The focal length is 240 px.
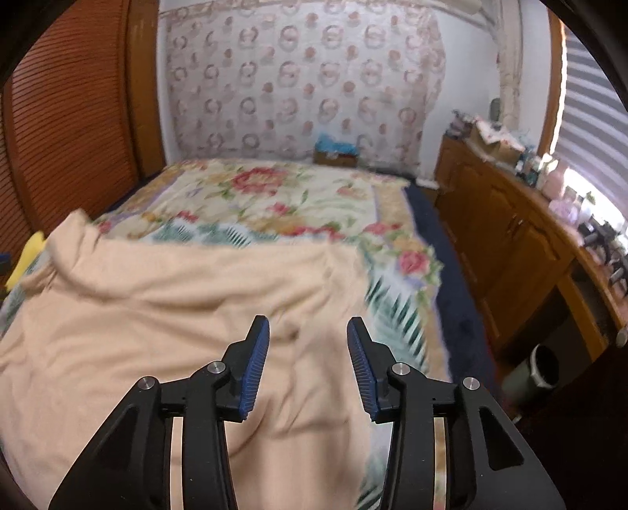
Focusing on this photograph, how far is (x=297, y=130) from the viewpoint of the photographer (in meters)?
1.705

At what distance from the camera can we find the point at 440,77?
4.039 ft

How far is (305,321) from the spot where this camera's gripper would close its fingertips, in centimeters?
7.3

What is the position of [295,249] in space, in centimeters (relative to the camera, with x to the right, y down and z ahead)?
(-1.2, -1.2, 24.7)

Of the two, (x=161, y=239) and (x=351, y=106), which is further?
(x=351, y=106)

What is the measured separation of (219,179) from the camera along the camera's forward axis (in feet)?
3.553

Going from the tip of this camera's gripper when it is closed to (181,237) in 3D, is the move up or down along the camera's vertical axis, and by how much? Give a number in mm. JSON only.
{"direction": "up", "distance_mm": 111}

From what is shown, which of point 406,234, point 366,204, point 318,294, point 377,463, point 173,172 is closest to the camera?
point 377,463

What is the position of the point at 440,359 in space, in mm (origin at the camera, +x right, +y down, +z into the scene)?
(293, 218, 445)

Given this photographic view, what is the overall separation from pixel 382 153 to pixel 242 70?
4.229 feet

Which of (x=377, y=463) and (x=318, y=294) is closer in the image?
(x=377, y=463)

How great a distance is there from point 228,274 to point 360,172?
46.38 inches

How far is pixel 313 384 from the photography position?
157 mm

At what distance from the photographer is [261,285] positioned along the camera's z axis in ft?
0.697

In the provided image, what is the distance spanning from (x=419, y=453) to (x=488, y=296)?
1.384 metres

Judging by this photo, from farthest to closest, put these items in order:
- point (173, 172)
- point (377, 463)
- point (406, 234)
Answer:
point (173, 172), point (406, 234), point (377, 463)

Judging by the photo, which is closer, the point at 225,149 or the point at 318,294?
the point at 318,294

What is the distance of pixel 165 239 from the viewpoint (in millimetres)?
671

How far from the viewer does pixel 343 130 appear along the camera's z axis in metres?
1.660

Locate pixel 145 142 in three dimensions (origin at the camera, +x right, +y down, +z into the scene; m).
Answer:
(-1.311, -0.954, 1.471)

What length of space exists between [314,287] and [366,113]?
1800mm

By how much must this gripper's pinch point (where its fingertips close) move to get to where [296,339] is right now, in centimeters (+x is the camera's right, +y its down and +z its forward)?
(-1.0, 2.9, 6.3)

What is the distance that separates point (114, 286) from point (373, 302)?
29.3 cm

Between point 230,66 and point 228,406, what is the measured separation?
210.0cm

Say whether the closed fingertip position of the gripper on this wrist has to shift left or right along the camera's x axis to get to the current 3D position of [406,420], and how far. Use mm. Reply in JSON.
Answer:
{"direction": "right", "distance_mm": 27}

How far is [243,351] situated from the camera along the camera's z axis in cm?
8.8

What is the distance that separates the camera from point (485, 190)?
1.071 metres
